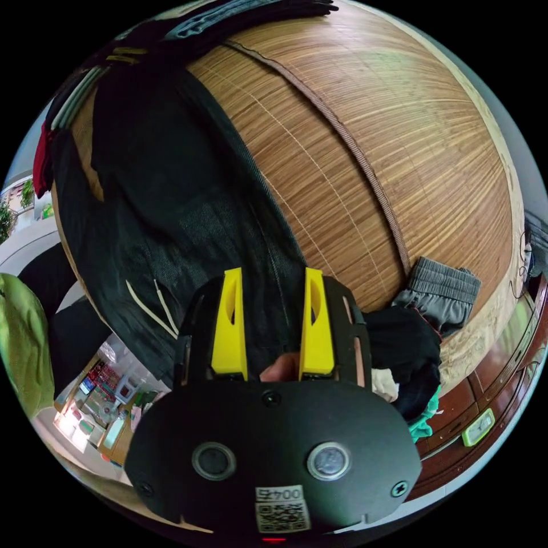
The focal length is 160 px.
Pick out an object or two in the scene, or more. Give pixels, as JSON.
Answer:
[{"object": "mat", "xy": [371, 142]}]

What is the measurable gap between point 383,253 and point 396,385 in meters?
0.238

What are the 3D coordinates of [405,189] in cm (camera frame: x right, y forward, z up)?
(19.0, 16.2, 13.0)

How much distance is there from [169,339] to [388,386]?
0.439 meters

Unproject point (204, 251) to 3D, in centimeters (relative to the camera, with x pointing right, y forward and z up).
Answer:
(-10.2, 21.2, 3.8)

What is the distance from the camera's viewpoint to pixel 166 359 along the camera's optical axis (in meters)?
0.336

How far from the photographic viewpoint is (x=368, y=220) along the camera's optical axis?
19.1 cm

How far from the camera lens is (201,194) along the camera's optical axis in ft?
0.606

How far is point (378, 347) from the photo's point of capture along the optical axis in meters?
0.204

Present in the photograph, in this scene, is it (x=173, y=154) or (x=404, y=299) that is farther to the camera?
(x=404, y=299)

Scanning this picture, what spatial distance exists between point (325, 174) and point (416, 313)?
0.865ft

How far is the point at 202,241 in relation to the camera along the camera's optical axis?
206 millimetres

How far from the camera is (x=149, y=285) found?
221mm

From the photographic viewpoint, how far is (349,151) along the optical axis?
15.5 centimetres

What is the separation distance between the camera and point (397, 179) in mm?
159

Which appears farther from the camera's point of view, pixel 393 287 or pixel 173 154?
pixel 393 287
